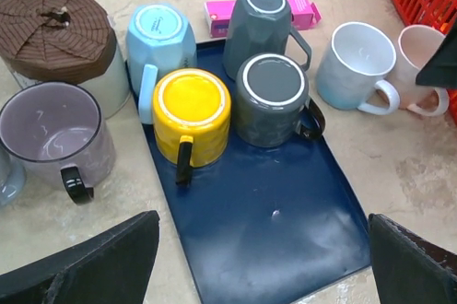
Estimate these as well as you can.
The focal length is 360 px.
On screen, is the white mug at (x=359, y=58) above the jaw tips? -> yes
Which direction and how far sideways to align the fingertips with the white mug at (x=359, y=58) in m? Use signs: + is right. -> +0.121
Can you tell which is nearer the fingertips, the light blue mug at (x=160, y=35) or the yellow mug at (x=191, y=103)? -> yellow mug
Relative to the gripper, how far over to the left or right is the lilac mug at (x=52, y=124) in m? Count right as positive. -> -0.239
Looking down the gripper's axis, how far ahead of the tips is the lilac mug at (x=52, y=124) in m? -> 0.207
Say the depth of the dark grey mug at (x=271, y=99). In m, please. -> 0.394
